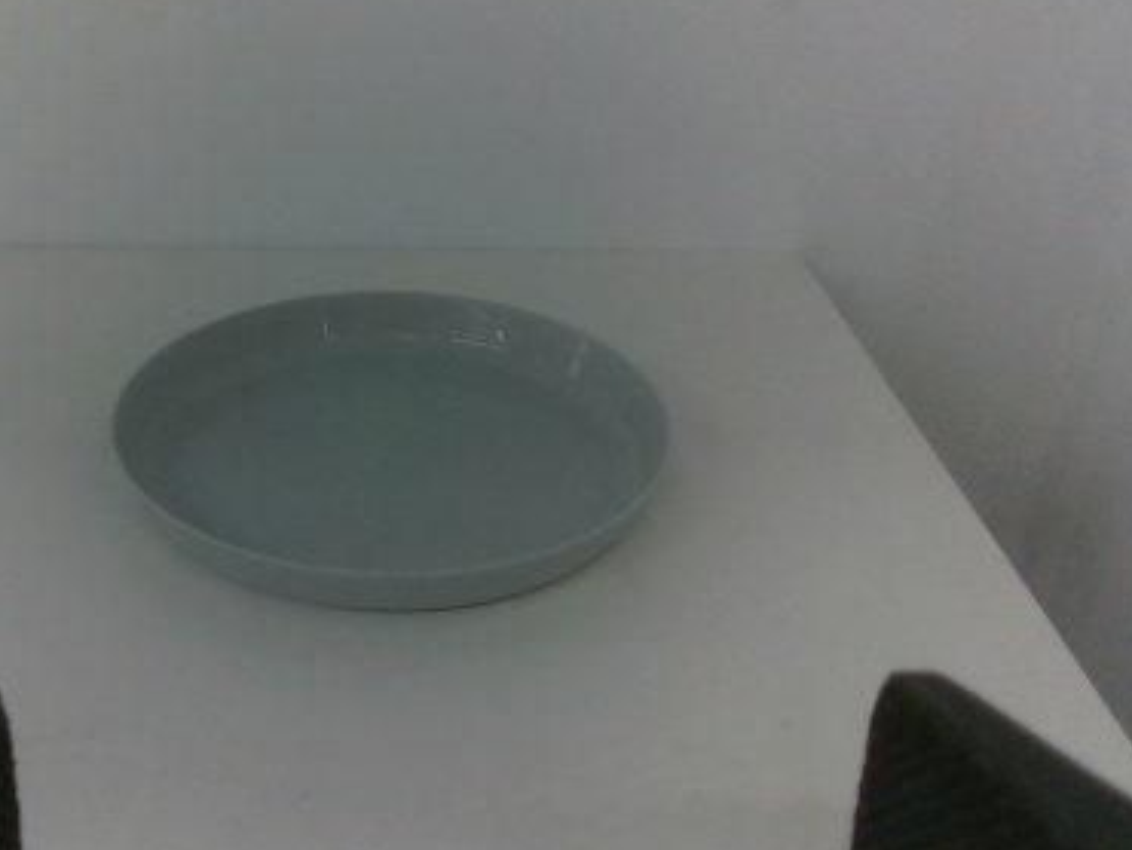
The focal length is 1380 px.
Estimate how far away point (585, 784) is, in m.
0.35
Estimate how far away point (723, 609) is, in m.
0.42
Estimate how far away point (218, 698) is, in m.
0.38
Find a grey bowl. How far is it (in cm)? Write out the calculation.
Location: (396, 444)
Edges: (120, 452), (662, 452)
Span in pixels = 662 - 120 = 542 px
True span ~ 18.0 cm
Depth = focal length * true span / span in pixels = 1380 * 18.0 / 542 = 45.8 cm
